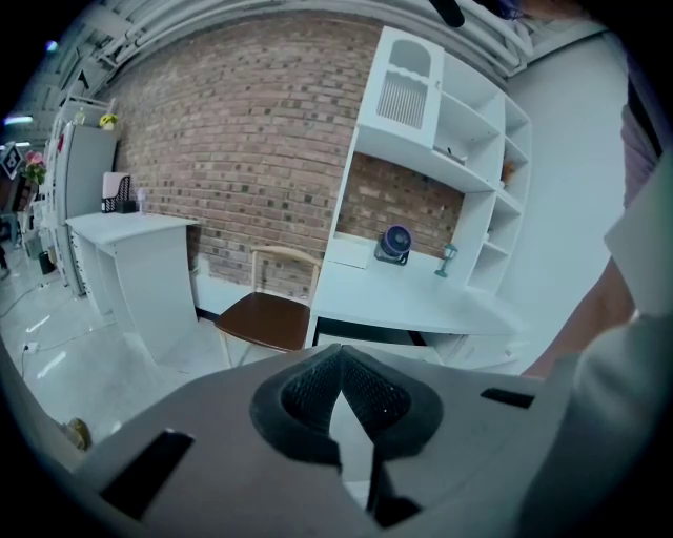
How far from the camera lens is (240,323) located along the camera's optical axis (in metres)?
0.598

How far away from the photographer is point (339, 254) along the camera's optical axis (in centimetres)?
56.6

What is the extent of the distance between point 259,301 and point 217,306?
56.3 cm

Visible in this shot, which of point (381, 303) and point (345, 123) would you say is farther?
point (345, 123)

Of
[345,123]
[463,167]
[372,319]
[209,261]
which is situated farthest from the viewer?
[209,261]

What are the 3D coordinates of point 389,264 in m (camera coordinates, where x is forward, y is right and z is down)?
(0.761, 0.248, -0.010)

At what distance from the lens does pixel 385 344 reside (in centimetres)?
39.6

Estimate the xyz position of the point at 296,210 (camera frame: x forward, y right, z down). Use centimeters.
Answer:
(84.2, -24.1, -31.1)

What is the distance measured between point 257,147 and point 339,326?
1.001 meters

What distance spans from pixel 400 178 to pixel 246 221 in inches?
36.25

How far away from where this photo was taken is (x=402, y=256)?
79.8 cm

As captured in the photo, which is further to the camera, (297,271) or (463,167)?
(297,271)

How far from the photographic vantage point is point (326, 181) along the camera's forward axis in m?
0.801

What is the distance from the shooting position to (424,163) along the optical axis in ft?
2.005

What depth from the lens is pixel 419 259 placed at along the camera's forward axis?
0.884 meters

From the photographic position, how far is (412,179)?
806mm

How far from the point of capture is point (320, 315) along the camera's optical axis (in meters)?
0.282

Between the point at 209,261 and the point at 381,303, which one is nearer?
the point at 381,303

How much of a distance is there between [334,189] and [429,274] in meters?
0.680

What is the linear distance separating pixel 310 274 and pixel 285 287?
191mm

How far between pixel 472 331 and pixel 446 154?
0.732 meters

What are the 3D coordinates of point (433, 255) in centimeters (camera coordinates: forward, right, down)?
(96.9, 62.9, -7.0)

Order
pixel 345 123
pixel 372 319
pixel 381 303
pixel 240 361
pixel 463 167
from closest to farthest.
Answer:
1. pixel 372 319
2. pixel 381 303
3. pixel 463 167
4. pixel 345 123
5. pixel 240 361
